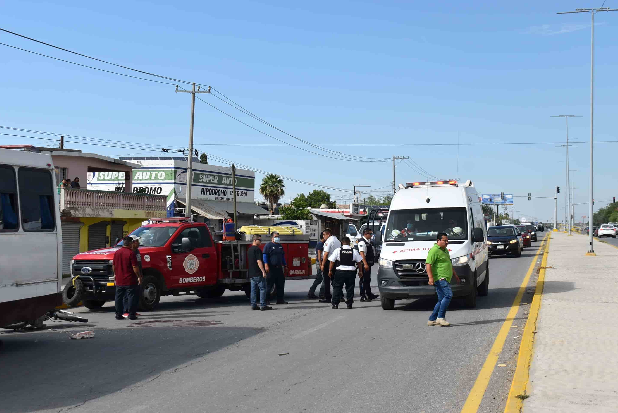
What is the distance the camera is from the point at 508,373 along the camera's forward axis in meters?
7.64

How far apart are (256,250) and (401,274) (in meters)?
3.34

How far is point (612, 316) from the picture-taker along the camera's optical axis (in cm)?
1133

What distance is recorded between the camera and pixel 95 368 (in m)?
8.29

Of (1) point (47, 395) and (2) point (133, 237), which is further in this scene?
(2) point (133, 237)

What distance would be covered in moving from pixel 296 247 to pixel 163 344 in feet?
24.8

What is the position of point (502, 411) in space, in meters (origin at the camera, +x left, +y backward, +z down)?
(-1.85, -6.05, 1.96)

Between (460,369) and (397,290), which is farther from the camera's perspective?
(397,290)

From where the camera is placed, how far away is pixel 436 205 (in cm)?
1458

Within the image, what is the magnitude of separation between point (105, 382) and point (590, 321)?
791 centimetres

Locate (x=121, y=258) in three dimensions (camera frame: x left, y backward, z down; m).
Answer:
(3.91, -13.22, 1.09)

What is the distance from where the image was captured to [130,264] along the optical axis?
13.2 meters

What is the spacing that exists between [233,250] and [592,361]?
33.1 ft

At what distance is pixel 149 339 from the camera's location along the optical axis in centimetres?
1050

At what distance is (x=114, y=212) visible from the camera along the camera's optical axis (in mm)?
34630

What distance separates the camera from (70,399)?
6.70 metres

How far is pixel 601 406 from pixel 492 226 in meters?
30.3

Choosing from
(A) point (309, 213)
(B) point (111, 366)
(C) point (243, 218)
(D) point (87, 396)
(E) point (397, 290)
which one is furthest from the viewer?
(A) point (309, 213)

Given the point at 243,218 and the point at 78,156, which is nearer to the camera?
the point at 78,156

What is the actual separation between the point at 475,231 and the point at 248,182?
4120cm

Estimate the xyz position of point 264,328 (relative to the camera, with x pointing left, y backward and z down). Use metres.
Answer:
(0.82, -11.54, 2.23)

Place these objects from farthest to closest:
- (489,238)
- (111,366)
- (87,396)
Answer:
(489,238) → (111,366) → (87,396)

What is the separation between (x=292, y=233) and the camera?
17.5 meters
